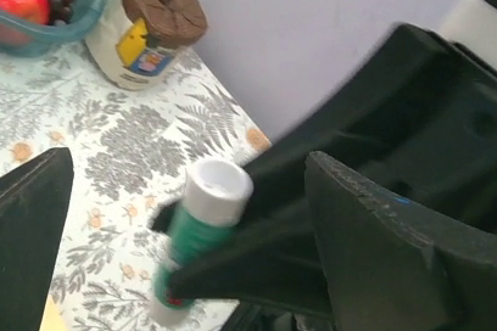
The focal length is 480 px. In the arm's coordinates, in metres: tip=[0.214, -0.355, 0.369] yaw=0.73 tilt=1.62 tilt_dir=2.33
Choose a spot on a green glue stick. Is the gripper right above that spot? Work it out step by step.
Green glue stick: at (218, 188)
Where the gripper would land: (180, 167)
Gap right in the image ≈ 0.014 m
Gap up in the image ≈ -0.004 m
Image right, in the arm's axes = (cos(yaw), sin(yaw)) = (cos(0.73), sin(0.73)) = (0.745, 0.667)
Image up, in the arm's axes = (-sin(yaw), cos(yaw)) = (-0.667, 0.745)
Move = gap right × image right + gap up × image up = 0.014 × (0.745, 0.667) + (-0.004) × (-0.667, 0.745) = (0.013, 0.006) m
New position = tip + move = (0.214, -0.355) + (0.013, 0.006) = (0.227, -0.349) m
Distance to move = √(0.013² + 0.006²) = 0.014 m
Lined up (within 0.02 m)? 0.014 < 0.02, so yes
